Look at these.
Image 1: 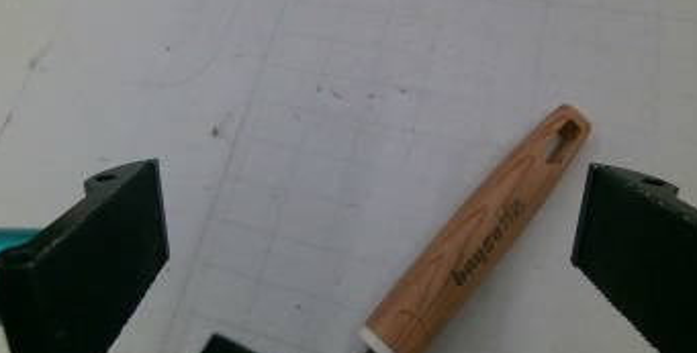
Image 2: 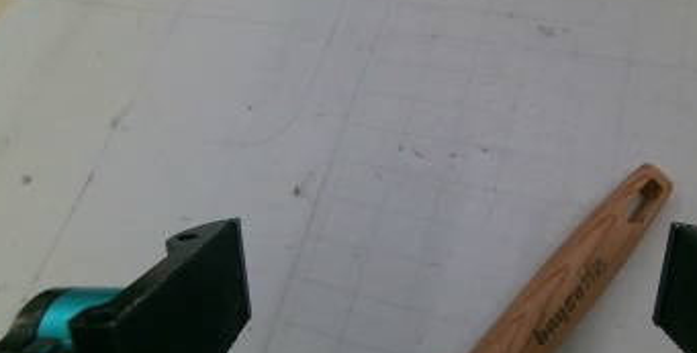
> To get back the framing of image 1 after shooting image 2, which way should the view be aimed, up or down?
Down
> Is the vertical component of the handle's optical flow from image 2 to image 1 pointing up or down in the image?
Up
